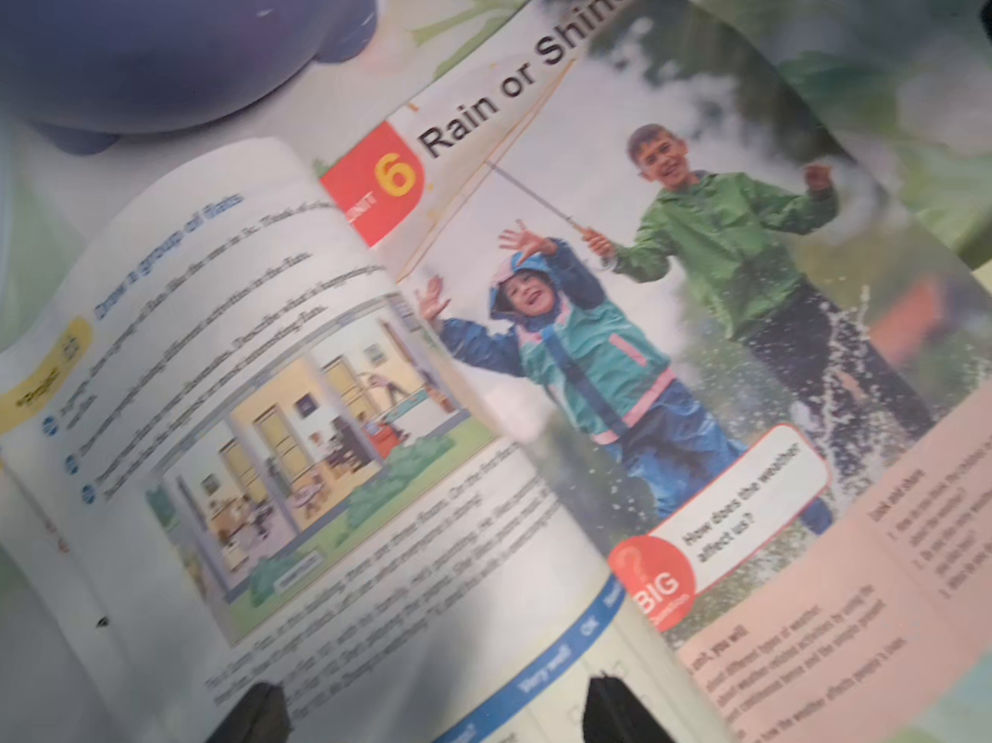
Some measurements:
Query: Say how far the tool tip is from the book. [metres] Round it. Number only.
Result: 0.09
